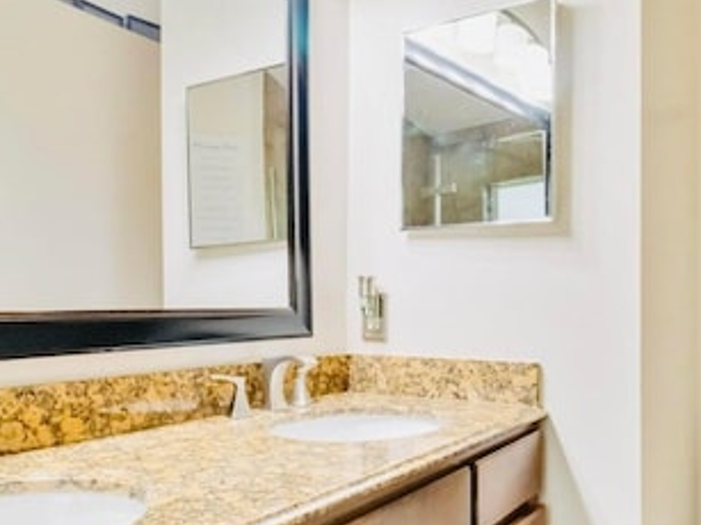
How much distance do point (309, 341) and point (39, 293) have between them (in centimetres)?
72

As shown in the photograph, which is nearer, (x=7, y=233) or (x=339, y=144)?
(x=7, y=233)

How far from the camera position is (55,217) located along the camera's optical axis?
3.92ft

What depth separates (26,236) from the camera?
1.15m

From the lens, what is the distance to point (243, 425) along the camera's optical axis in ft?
4.31

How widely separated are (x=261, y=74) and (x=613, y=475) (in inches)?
47.7

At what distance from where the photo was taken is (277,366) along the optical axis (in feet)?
4.95

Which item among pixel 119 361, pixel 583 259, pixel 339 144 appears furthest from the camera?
pixel 339 144

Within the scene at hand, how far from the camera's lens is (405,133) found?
5.74 feet

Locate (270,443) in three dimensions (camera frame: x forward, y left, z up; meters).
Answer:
(1.14, 0.14, -0.31)

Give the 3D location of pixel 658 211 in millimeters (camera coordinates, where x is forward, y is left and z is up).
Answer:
(1578, -717, 114)

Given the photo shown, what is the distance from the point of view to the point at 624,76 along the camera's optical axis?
1479 millimetres

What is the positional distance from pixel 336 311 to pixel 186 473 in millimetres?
913

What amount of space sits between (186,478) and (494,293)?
0.93m

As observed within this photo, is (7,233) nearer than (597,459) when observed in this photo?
Yes

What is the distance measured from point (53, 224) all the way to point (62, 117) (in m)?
0.19

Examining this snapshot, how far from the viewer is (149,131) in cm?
137

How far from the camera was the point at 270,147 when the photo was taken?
5.44 feet

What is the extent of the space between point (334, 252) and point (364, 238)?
0.30ft

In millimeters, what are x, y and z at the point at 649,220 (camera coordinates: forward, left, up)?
(1483, -655, 87)

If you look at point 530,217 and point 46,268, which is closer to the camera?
point 46,268

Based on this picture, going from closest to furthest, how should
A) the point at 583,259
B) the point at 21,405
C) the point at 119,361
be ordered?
1. the point at 21,405
2. the point at 119,361
3. the point at 583,259

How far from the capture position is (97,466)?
0.96 m
